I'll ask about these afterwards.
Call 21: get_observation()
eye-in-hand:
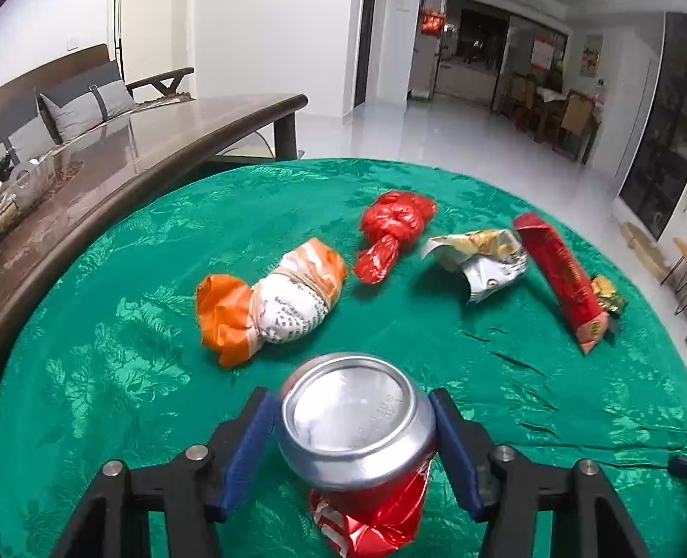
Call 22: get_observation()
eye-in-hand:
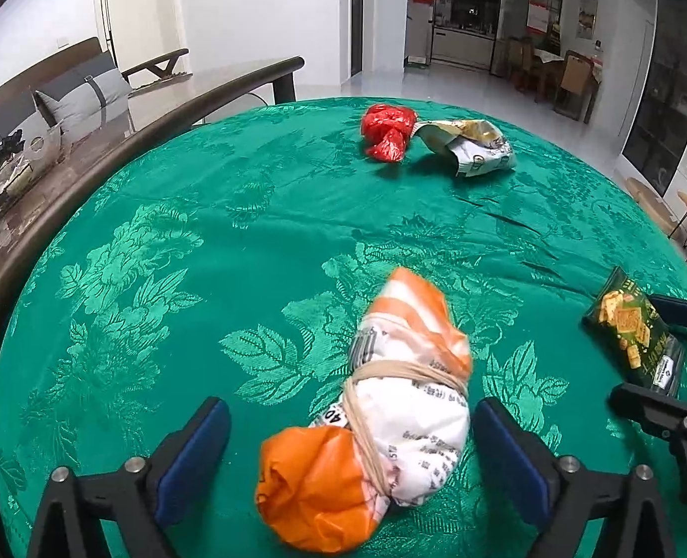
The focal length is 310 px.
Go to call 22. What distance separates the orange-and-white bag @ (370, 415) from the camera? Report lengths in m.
0.076
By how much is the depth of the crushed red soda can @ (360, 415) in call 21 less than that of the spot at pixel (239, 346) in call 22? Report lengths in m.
0.029
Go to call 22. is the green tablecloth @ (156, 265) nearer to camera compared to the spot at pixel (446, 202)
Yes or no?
Yes
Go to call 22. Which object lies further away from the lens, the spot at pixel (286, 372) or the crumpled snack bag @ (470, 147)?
crumpled snack bag @ (470, 147)
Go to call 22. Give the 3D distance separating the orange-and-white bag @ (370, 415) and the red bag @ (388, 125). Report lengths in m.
0.233
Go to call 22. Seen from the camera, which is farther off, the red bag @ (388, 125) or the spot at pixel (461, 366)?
red bag @ (388, 125)
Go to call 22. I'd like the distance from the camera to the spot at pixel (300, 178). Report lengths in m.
0.224
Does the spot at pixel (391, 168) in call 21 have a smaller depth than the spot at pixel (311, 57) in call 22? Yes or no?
Yes
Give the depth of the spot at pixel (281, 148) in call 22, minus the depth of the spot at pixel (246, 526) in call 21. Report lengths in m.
0.169
